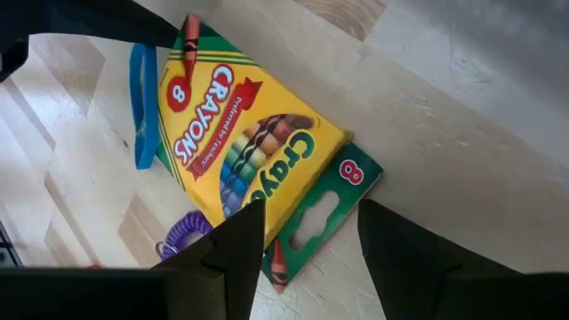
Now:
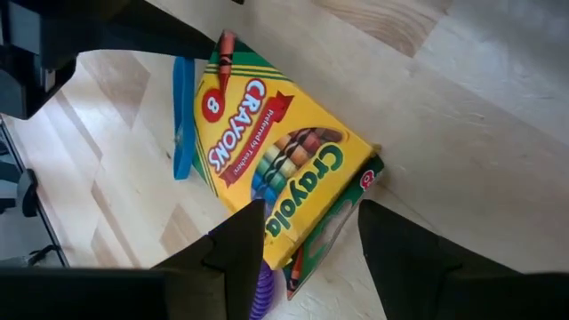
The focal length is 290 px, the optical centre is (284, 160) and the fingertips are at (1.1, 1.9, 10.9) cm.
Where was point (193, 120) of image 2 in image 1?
[157, 110]
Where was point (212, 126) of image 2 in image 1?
[178, 116]
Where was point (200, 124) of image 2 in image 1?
[165, 114]
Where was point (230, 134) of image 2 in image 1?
[197, 124]
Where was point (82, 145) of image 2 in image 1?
[33, 134]
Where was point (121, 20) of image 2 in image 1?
out of view
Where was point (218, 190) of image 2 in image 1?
[185, 183]
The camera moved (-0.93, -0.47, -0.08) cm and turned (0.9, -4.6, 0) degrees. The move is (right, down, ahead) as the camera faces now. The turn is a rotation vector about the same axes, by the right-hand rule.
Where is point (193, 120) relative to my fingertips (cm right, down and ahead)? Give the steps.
In image 1: (157, 110)
Lens distortion: small
Corrected for the turn = (157, 110) rotated by (-0.9, 4.6, 0) degrees = (184, 116)
Shift in x = 184 - 193 = -9 px, too small to triangulate
Depth by eye ≈ 16.2 cm
Right of the camera = (x - centre x) * depth / focal length = (193 - 284) * 16.2 / 290 = -5.1 cm
Down from the camera = (y - centre y) * depth / focal length = (120 - 160) * 16.2 / 290 = -2.2 cm
Offset = (right, down, depth) - fingertips = (-5.1, -2.2, 16.2) - (1.1, 1.9, 10.9) = (-6.2, -4.1, 5.3) cm
Between the fingers? no
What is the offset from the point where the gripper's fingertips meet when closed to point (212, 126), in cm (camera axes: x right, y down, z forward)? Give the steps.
In image 1: (178, 116)
Lens distortion: small
Corrected for the turn = (178, 116) rotated by (-0.9, 4.6, 0) degrees = (204, 122)
Shift in x = 204 - 212 = -8 px, too small to triangulate
Depth by eye ≈ 15.2 cm
Right of the camera = (x - centre x) * depth / focal length = (212 - 284) * 15.2 / 290 = -3.8 cm
Down from the camera = (y - centre y) * depth / focal length = (126 - 160) * 15.2 / 290 = -1.8 cm
Offset = (right, down, depth) - fingertips = (-3.8, -1.8, 15.2) - (1.1, 1.9, 10.9) = (-4.9, -3.7, 4.3) cm
Between the fingers? no
